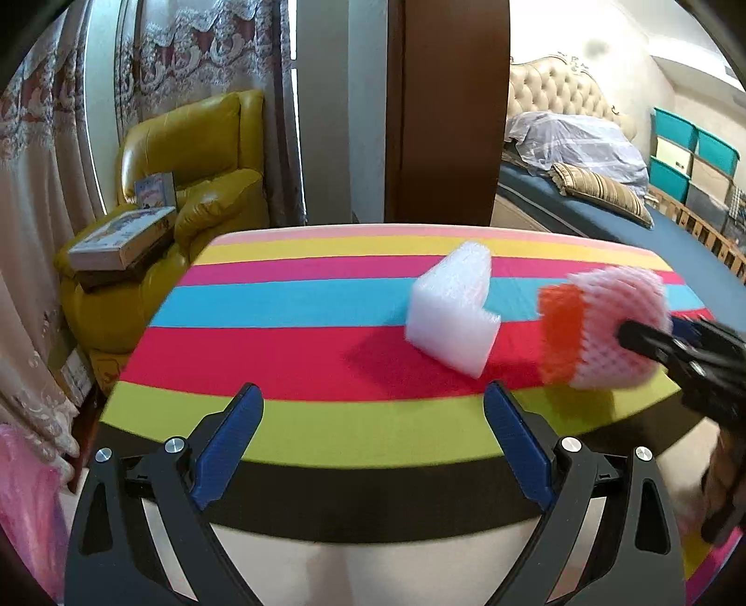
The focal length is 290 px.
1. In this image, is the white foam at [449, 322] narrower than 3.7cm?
No.
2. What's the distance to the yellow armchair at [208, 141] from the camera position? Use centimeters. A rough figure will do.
Around 97cm.
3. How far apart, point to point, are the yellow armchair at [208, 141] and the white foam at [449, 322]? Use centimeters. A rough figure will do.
Just about 135cm.
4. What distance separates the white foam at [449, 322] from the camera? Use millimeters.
Depth: 174mm.
